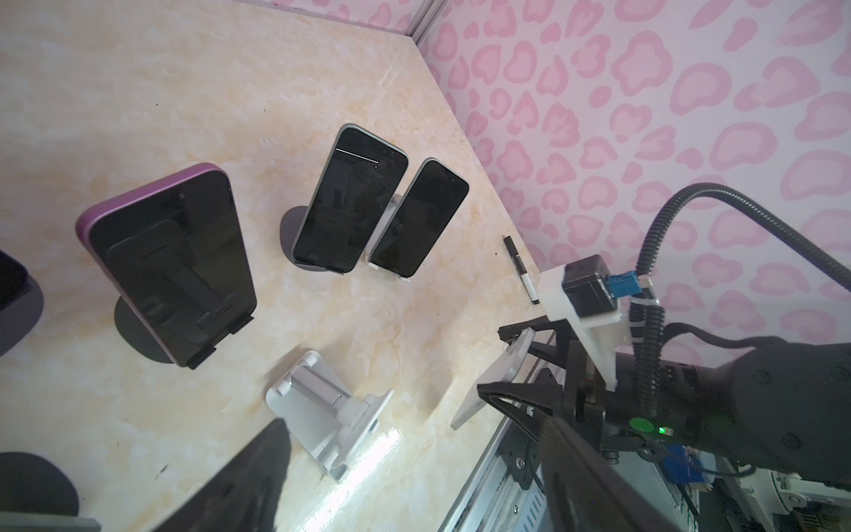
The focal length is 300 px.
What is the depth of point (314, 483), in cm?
29.0
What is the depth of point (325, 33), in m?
0.523
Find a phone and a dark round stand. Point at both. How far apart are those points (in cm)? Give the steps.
Phone: at (368, 165), depth ≈ 27.8 cm
Dark round stand: at (131, 327), depth ≈ 25.0 cm
Offset in the image plane ≈ 23.8 cm
Depth offset = 27.8 - 25.0 = 2.8 cm
Total distance = √(offset in the image plane² + depth offset²) = √(23.8² + 2.8²) = 24.0 cm
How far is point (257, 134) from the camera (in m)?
0.379
